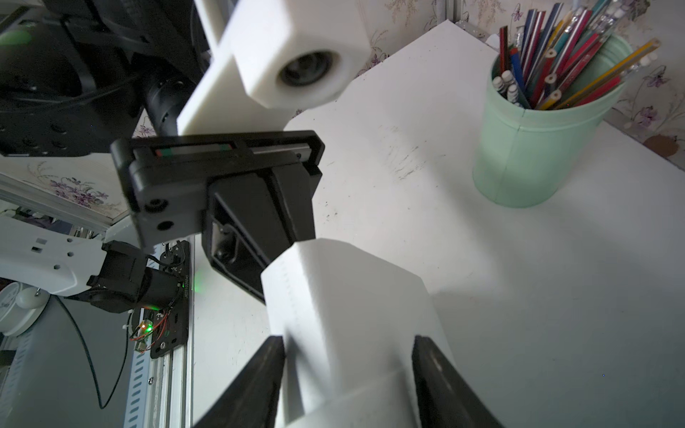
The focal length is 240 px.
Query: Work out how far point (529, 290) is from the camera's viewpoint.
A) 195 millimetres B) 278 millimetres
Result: B
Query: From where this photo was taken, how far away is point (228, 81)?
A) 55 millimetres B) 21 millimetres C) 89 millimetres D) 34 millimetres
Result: C
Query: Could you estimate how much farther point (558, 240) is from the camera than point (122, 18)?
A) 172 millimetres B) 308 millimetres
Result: A
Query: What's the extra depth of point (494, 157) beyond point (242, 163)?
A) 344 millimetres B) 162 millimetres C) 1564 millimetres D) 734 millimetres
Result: B
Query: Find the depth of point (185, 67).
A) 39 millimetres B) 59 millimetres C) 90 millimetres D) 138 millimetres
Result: D
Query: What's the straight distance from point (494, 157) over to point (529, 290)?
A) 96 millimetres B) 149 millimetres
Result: B
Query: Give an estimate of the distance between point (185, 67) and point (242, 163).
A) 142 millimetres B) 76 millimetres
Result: B
